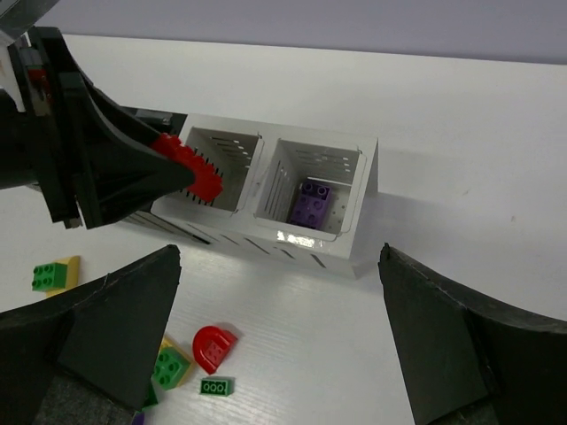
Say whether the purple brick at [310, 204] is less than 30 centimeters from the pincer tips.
yes
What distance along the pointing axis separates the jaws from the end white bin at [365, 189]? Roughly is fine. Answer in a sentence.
Projected onto the approach axis, the distance from the fingertips to the end white bin at [365, 189] comes to 11 centimeters.
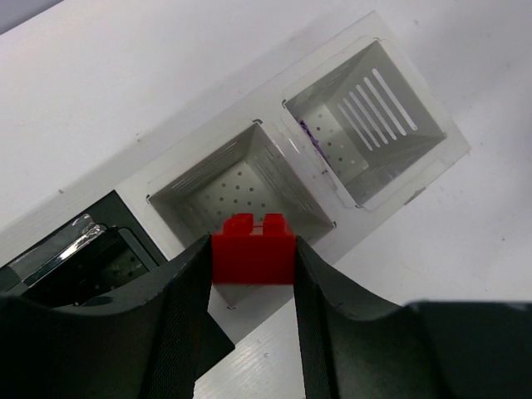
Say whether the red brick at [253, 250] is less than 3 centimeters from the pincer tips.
yes
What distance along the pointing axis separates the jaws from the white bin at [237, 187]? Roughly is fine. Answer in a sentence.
Projected onto the approach axis, the distance from the fingertips to the white bin at [237, 187] comes to 11 centimeters.
